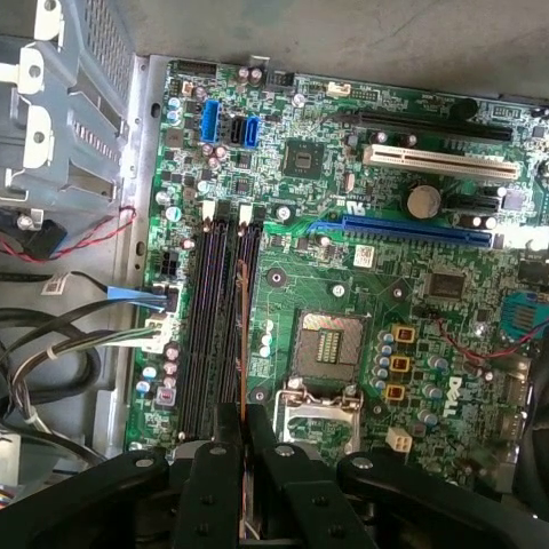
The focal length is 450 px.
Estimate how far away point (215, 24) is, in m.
0.22
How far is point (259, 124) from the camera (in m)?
0.26
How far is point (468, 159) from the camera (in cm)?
25.5
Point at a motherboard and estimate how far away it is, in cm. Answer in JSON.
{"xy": [372, 214], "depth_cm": 27.3}
